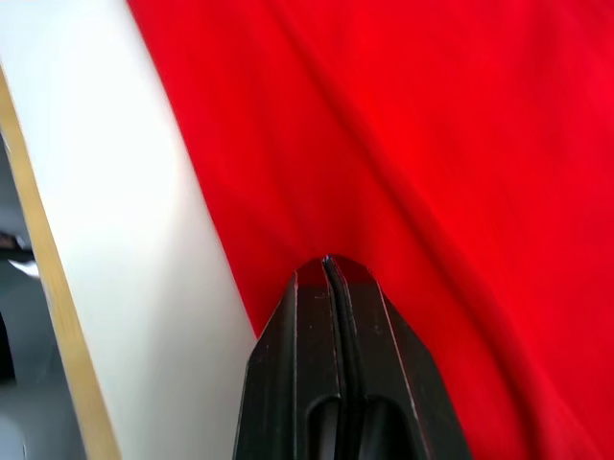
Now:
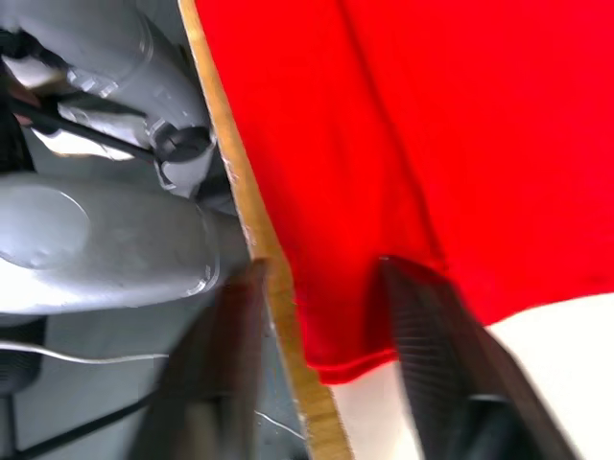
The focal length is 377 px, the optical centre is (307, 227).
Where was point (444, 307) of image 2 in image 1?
on the gripper
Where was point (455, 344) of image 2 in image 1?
on the gripper
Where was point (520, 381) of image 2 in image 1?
on the gripper
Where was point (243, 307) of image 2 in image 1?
on the gripper
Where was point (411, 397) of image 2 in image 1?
on the gripper
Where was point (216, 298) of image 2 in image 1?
on the gripper
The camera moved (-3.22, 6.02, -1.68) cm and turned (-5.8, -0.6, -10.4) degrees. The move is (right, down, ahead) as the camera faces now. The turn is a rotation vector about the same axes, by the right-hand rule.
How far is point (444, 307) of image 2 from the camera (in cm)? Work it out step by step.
In image 1: it moves with the camera, so can't triangulate
Depth by eye ≈ 7.1 cm
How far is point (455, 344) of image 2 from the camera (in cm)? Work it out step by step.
In image 1: it moves with the camera, so can't triangulate
Depth by eye ≈ 6.6 cm
